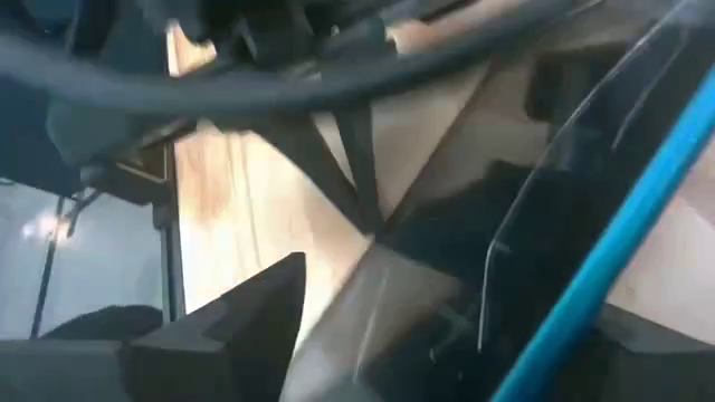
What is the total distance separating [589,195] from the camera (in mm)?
126

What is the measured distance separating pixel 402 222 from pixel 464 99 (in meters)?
0.06

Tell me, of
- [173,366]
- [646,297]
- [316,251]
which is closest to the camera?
[173,366]

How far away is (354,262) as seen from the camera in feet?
0.55

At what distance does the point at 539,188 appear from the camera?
5.31 inches

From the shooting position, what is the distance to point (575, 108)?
0.14 m

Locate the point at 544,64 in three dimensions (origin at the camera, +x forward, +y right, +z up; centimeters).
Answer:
(15.0, 7.7, 5.8)

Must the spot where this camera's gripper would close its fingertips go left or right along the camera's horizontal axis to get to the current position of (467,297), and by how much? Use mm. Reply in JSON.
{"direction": "right", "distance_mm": 30}

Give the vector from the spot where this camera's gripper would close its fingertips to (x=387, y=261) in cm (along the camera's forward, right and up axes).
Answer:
(4.9, 0.2, -0.7)

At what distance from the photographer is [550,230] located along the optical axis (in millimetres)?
129

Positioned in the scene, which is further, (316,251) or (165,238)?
(165,238)

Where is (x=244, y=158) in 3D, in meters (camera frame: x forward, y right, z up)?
(0.249, -0.079, 0.031)

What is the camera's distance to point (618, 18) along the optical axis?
0.15 metres

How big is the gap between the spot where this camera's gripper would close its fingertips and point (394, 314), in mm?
47

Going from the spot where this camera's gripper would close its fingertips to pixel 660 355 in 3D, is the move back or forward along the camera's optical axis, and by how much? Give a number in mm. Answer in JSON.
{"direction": "back", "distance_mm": 58}

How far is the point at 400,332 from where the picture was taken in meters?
0.14

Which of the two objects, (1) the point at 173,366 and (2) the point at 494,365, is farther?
(2) the point at 494,365

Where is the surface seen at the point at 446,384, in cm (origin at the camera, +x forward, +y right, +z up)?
(13.1, 3.2, -6.6)

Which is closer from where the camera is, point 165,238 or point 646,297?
point 646,297

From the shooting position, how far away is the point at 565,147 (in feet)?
0.44

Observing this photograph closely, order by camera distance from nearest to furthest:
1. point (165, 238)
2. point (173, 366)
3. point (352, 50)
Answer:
point (173, 366) → point (352, 50) → point (165, 238)

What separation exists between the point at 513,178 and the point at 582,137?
0.091 feet

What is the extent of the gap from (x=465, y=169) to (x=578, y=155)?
41mm

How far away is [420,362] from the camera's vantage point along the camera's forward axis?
5.39 inches

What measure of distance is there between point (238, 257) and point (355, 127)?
114mm

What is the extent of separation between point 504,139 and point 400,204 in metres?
0.05

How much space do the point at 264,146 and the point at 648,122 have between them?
20.2cm
